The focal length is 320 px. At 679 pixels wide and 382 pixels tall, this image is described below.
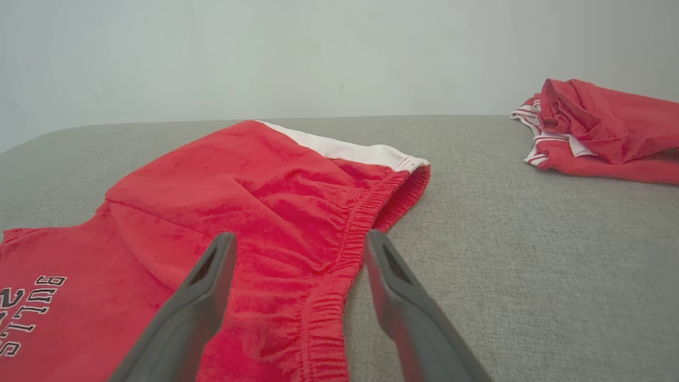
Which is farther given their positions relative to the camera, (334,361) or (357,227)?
(357,227)

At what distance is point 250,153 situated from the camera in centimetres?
29.3

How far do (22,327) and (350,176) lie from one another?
240mm

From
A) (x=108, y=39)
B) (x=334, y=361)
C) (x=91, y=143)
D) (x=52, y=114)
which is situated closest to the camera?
(x=334, y=361)

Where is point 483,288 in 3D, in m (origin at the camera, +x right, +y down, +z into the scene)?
(0.084, 0.057, 0.188)

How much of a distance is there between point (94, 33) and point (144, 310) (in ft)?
2.397

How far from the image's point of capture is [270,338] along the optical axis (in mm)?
148

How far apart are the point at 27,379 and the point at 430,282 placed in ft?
0.769

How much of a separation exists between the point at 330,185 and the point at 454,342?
0.181 meters

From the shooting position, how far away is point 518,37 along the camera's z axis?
1.767ft

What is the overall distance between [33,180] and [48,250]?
0.533 ft

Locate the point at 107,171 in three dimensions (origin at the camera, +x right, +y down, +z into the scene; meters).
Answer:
(-0.246, -0.022, 0.327)

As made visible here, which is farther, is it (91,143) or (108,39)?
(108,39)

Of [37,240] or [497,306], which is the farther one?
[37,240]

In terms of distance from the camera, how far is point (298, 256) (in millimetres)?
192

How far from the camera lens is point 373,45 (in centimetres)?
58.2

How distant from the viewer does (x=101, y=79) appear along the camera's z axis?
0.701 m

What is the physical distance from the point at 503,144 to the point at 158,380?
14.03 inches

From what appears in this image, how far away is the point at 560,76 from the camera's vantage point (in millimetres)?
553

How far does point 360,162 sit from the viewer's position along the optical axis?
266 millimetres

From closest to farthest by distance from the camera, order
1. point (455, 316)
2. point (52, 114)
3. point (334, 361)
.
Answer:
point (334, 361)
point (455, 316)
point (52, 114)

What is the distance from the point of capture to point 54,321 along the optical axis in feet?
0.567

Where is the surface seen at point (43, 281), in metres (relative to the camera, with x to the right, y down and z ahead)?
(-0.206, 0.061, 0.198)
